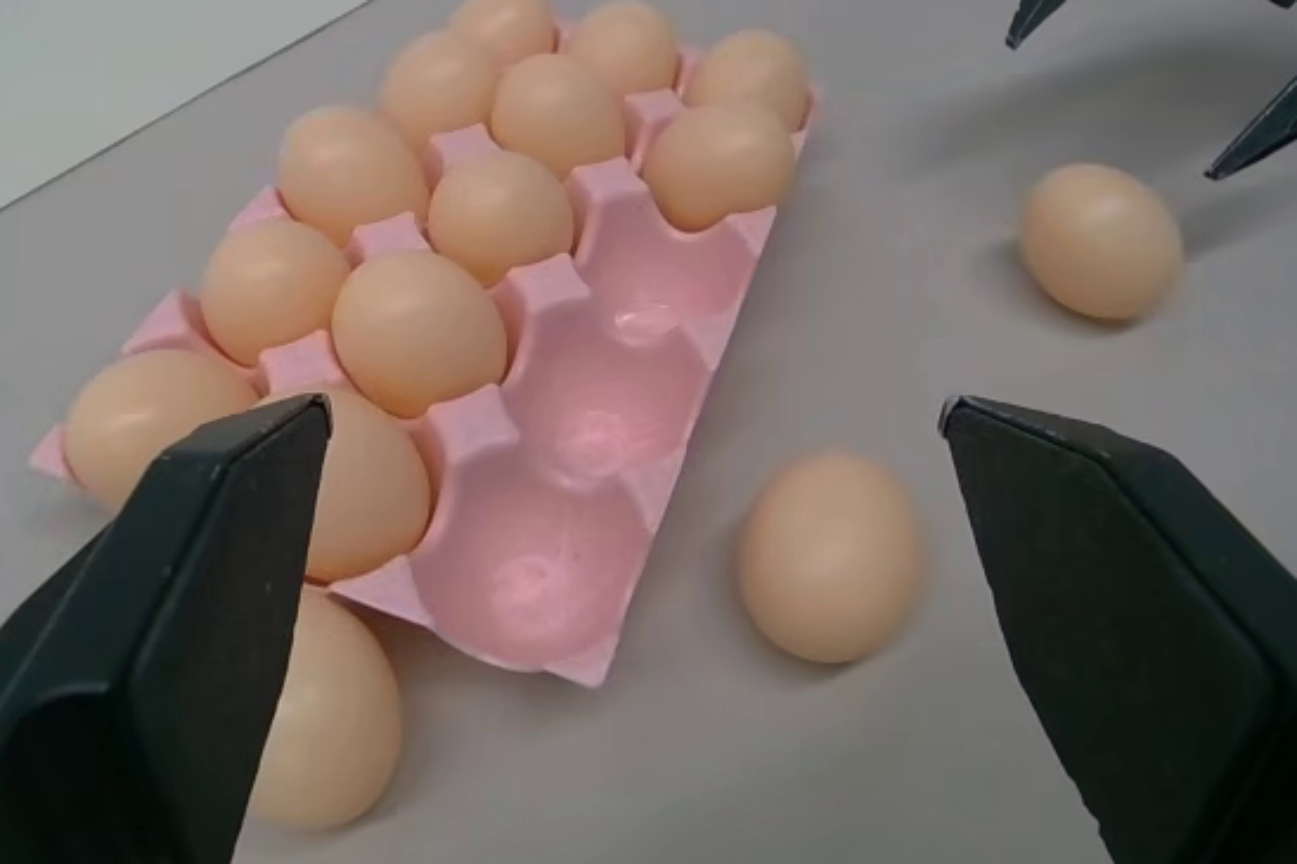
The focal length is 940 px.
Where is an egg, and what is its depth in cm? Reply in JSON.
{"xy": [829, 547], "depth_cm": 18.4}
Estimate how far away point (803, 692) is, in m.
0.195
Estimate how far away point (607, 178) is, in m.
0.256
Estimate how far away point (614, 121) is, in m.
0.274
